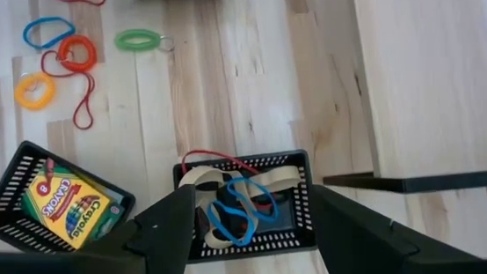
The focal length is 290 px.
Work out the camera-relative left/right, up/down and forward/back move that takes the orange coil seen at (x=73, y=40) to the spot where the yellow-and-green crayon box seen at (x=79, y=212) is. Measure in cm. 3.7 to the right, 23.0 down, 5.5 back
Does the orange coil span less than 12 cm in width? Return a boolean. True
